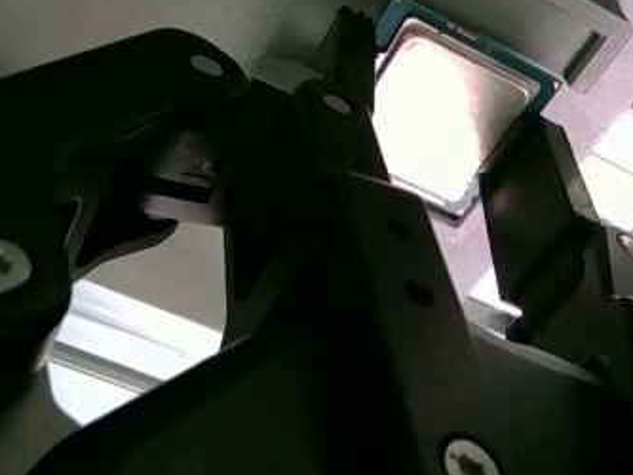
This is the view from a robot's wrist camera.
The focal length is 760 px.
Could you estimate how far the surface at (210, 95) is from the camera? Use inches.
4.4 inches.
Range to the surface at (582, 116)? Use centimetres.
16.8 centimetres.
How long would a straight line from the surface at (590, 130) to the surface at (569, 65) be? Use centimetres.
2.5 centimetres.
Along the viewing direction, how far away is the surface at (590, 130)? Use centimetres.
17.0 centimetres.
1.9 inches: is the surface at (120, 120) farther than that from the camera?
Yes.
